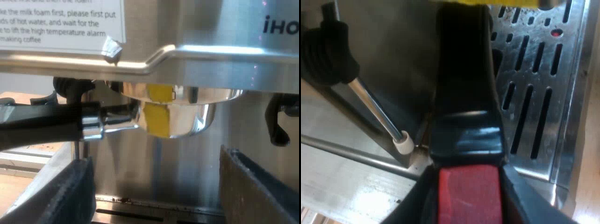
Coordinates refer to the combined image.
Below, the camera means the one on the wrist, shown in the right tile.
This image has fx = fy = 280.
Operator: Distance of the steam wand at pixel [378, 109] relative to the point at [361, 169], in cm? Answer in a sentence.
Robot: In the real scene, the point at [361, 169] and the steam wand at pixel [378, 109] are separated by 9.7 centimeters, point to point.
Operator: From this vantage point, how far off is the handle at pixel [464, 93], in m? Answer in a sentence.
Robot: Relative to the camera, the handle at pixel [464, 93] sits at a depth of 0.102 meters.
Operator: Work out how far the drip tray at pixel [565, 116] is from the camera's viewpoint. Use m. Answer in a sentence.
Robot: The z-distance from the camera to the drip tray at pixel [565, 116] is 0.229 meters.
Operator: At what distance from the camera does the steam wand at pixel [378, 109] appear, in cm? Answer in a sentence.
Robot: Relative to the camera, the steam wand at pixel [378, 109] sits at a depth of 17.6 centimeters.
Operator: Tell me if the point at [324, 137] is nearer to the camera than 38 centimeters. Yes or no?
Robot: yes
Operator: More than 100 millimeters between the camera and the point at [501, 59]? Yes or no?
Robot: yes
